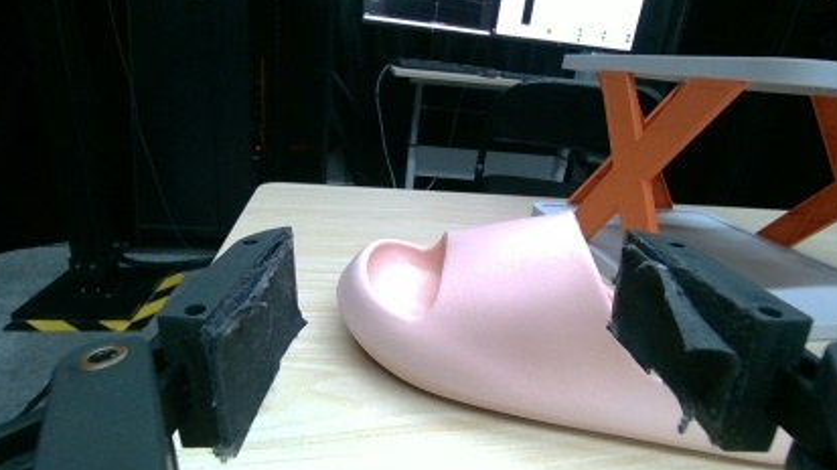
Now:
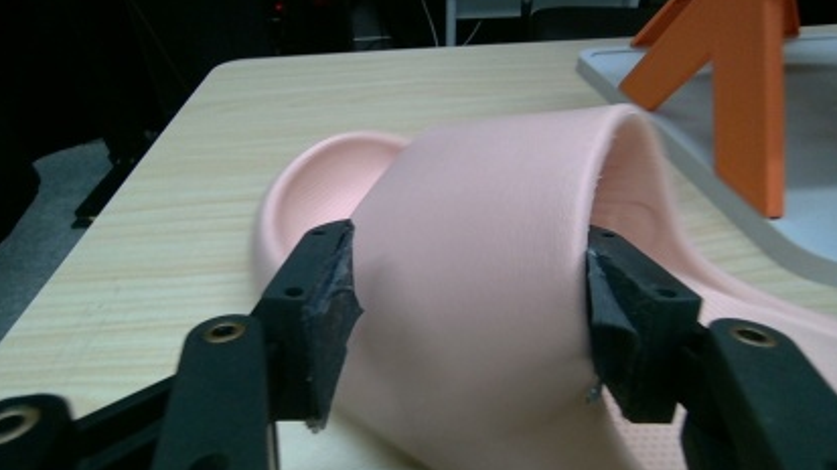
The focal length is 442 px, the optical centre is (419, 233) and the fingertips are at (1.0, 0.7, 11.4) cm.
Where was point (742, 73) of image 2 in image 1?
[635, 219]
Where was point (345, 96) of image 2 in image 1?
[369, 214]
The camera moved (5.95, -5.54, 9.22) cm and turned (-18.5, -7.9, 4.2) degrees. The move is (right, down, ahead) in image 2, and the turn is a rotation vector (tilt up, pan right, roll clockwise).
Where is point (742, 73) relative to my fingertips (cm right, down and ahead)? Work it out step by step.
Match in image 1: (635, 219)
Lens distortion: small
Without the rotation = (635, 219) rotated by (18.5, 7.9, -4.2) degrees = (730, 40)
Parallax in y = 40 - 73 = -33 px
Pixels from centre = 40 - 233 = -193 px
Depth = (focal length × move down - pixels from centre × move ahead) / parallax = (442 × (-5.54) - (-193) × 9.22) / (-33) = (-2448.68 - (-1779.46)) / (-33) = -669.22 / (-33) = 20.3 cm
Right of the camera ≈ 15.0 cm
Down from the camera ≈ -7.4 cm
Offset = (right, down, depth) - fingertips = (15.0, -7.4, 20.3) - (1.0, 0.7, 11.4) = (14.0, -8.1, 8.9) cm
Would the fingertips close on that exact spot? no
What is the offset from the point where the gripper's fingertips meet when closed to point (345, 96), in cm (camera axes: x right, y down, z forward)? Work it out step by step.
Match in image 1: (369, 214)
Lens distortion: small
Without the rotation = (369, 214) rotated by (18.5, 7.9, -4.2) degrees = (422, 66)
Parallax in x = 422 - 345 = 77 px
Pixels from centre = 422 - 419 = 3 px
Depth = (focal length × move right - pixels from centre × move ahead) / parallax = (442 × 5.95 - 3 × 9.22) / 77 = (2629.9 - 27.66) / 77 = 2602.24 / 77 = 33.8 cm
Right of the camera = (x - centre x) × depth / focal length = (345 - 419) × 33.8 / 442 = -5.7 cm
Down from the camera = (y - centre y) × depth / focal length = (96 - 233) × 33.8 / 442 = -10.5 cm
Offset = (right, down, depth) - fingertips = (-5.7, -10.5, 33.8) - (1.0, 0.7, 11.4) = (-6.7, -11.2, 22.4) cm
Would the fingertips close on that exact spot? no
